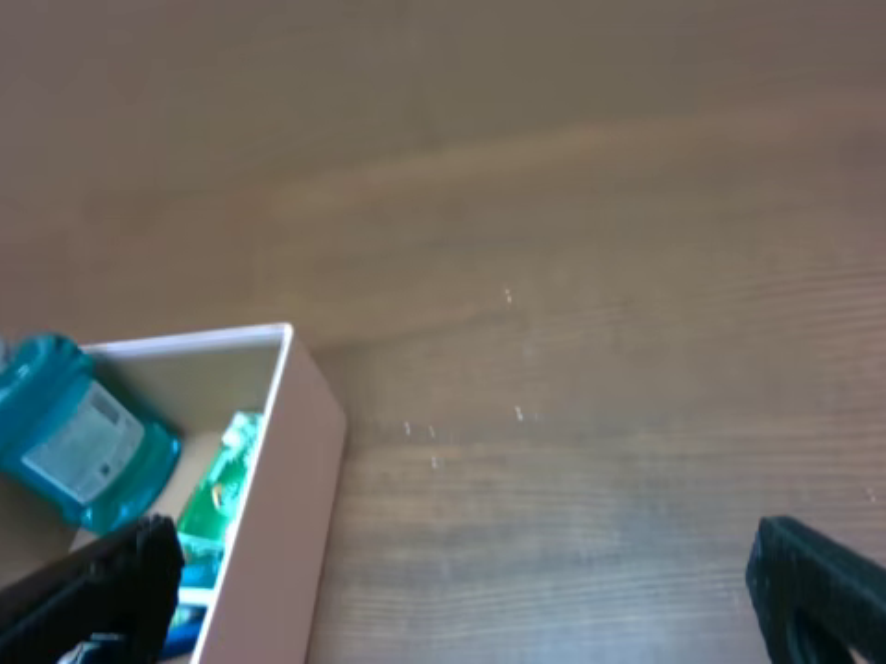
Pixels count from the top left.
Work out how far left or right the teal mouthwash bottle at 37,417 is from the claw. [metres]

left by 0.232 m

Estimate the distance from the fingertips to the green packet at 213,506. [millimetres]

314 mm

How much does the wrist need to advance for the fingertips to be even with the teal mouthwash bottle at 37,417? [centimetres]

20.4 cm

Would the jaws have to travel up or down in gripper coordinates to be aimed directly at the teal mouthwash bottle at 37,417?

down

